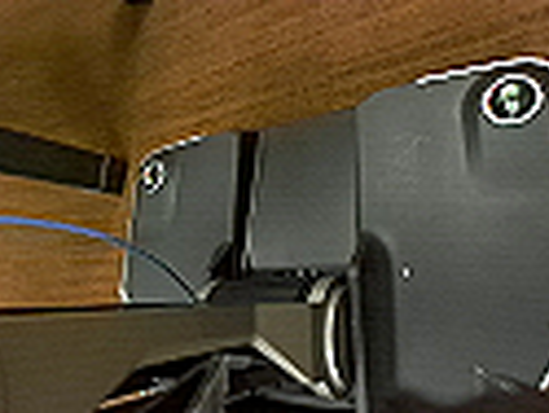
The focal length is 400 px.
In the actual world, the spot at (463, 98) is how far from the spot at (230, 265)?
370 millimeters
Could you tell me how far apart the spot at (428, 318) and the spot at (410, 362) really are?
50 millimeters
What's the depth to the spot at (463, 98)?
444 millimeters
